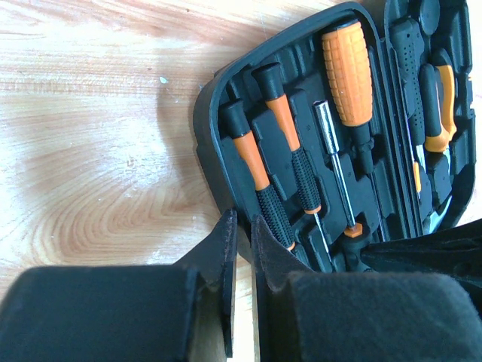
Please check if the thick orange handle at x=345, y=52's width goes beyond 1 centimeter. Answer yes or no.
=> yes
Checking: how far is the large orange-handled screwdriver at x=231, y=112 from my camera right now, in centimetres? Leave out the unit.
=> 13.5
What's the distance from my viewpoint to the thick orange handle at x=345, y=52, in centimetres? Leave out the unit.
=> 16.5
